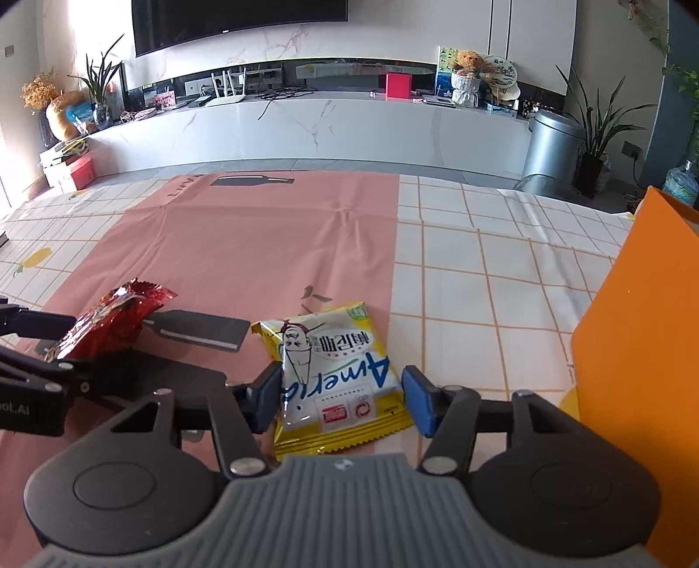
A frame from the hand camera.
(1) Say the depth of point (141, 234). In centimetres, please. Reply in plain English.
Solution: Seen from the camera, point (141, 234) lies at a depth of 27.3 centimetres.
(2) Distance of point (264, 278) relative to point (410, 219)? In centimetres, please. Reply in plain English.
Solution: Measured point to point, point (410, 219) and point (264, 278) are 13.8 centimetres apart.
(3) Please tell me whether point (147, 233) or point (264, 278) is farther from the camera. Reply in plain English.
Solution: In this photo, of point (147, 233) and point (264, 278), the more distant one is point (147, 233).
(4) Which object lies further away from the lens, point (137, 114) or point (410, 219)? Reply in plain English.
Solution: For point (137, 114) versus point (410, 219), the deeper object is point (137, 114).
(5) Is it point (329, 225) or point (294, 143) that's farther from the camera? Reply in plain English.
Solution: Of point (329, 225) and point (294, 143), the one farther from the camera is point (294, 143).
(6) dist point (329, 225) to point (137, 114)? In centimetres, please. Reply in plain English.
Solution: The distance separating point (329, 225) and point (137, 114) is roughly 194.1 centimetres.
